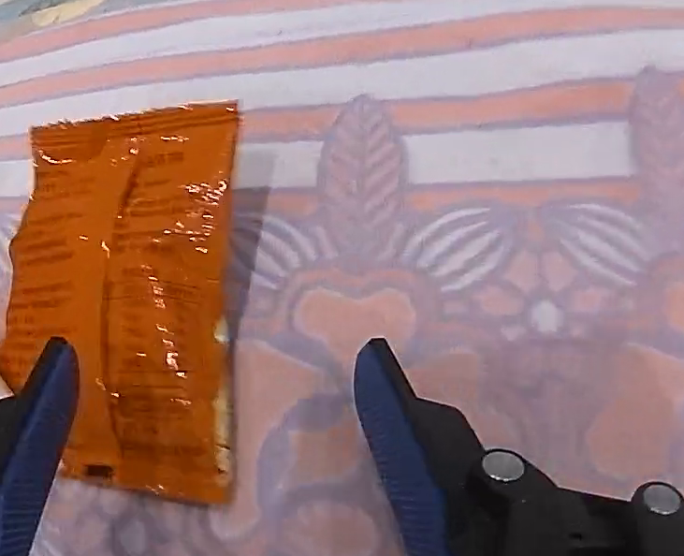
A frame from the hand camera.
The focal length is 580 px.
Question: Please identify which of pixel (641, 182) and pixel (367, 460) is nearest the camera. Tell me briefly.
Answer: Pretty sure it's pixel (367, 460).

Question: So how far away from us is pixel (35, 256) in this picture? Tell me briefly.
Answer: I'd say 15cm.

Question: What's the camera's distance to pixel (46, 57)? Tell me briefly.
Answer: Its depth is about 25cm.

Question: How far off is pixel (101, 368) from whoever took this picture? Tell me briefly.
Answer: It's roughly 14cm from the lens.

Question: How far away from the viewer does pixel (583, 552) sit? Tell me briefly.
Answer: I'd say 8cm.

